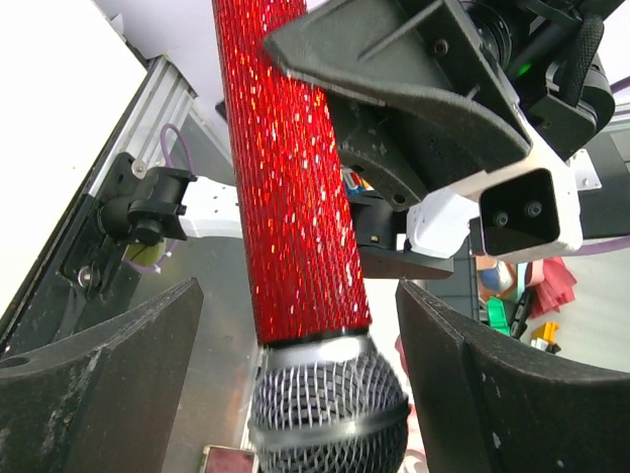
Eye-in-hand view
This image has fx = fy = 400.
Along the viewing direction, how far away is the point at [299, 393]?
~10.9cm
Along the viewing direction, how far away is the point at [305, 238]?
~12.2cm
Along the viewing direction, how far away is the point at [359, 385]?
~10.9cm
Along the viewing direction, how far away is the point at [586, 271]?
~231.1cm
Along the viewing direction, how far away is the point at [382, 205]?
~46.6cm
Along the viewing direction, how far away is the point at [545, 39]?
~24.0cm
